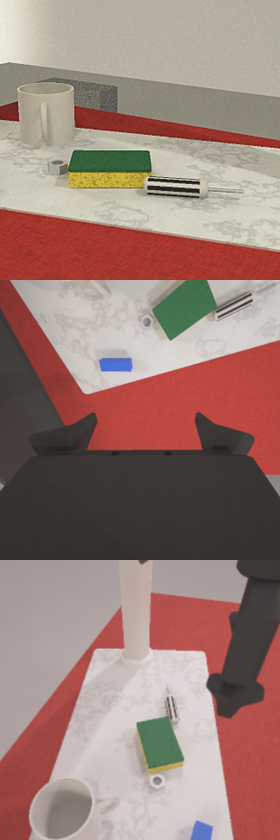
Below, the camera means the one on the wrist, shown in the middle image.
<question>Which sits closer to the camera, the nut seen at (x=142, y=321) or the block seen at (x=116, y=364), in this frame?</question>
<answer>The nut sits closer.</answer>
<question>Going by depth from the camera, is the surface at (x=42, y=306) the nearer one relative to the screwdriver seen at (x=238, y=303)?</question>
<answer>No.</answer>
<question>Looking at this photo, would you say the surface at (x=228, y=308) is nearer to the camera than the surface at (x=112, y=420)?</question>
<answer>Yes.</answer>
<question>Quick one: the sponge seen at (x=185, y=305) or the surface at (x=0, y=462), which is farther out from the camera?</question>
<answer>The surface at (x=0, y=462) is the more distant one.</answer>
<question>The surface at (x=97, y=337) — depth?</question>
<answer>Looks like 33.7 cm.</answer>
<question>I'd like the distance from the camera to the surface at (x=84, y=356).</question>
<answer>It's about 37.3 cm away.</answer>
